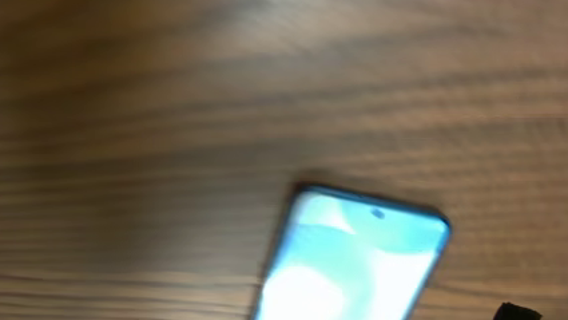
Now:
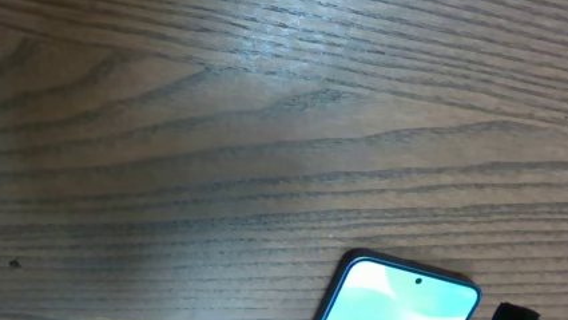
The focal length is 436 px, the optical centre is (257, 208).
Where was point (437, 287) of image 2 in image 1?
[402, 221]
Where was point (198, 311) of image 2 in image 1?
[142, 258]
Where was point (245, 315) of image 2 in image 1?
[193, 261]
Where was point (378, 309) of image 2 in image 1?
[337, 248]
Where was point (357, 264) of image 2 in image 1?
[306, 198]
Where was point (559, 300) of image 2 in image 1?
[545, 232]
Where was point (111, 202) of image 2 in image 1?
[29, 143]
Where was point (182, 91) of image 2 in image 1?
[85, 9]
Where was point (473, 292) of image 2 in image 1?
[443, 226]
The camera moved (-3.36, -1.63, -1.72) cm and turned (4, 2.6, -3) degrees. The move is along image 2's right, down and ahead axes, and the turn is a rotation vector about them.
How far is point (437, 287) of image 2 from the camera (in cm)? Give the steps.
Same point in image 1: (402, 221)
Lens distortion: small
Corrected for the turn = (402, 221) rotated by (-4, -2.6, 3) degrees = (379, 258)
Shift in x = 379 − 437 = -58 px
Pixels from centre = 379 − 257 = 122 px
Depth = (focal length × move right − pixels from centre × move ahead) ÷ shift = (436 × (-3.36) − 122 × (-1.72)) ÷ (-58) = (-1464.96 − (-209.84)) ÷ (-58) = -1255.12 ÷ (-58) = 21.6 cm
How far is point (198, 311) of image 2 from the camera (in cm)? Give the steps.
Same point in image 1: (142, 258)
Lens distortion: small
Corrected for the turn = (142, 258) rotated by (-4, -2.6, 3) degrees = (116, 283)
Shift in x = 116 − 198 = -82 px
Pixels from centre = 116 − 257 = -141 px
Depth = (focal length × move right − pixels from centre × move ahead) ÷ shift = (436 × (-3.36) − (-141) × (-1.72)) ÷ (-82) = (-1464.96 − 242.52) ÷ (-82) = -1707.48 ÷ (-82) = 20.8 cm
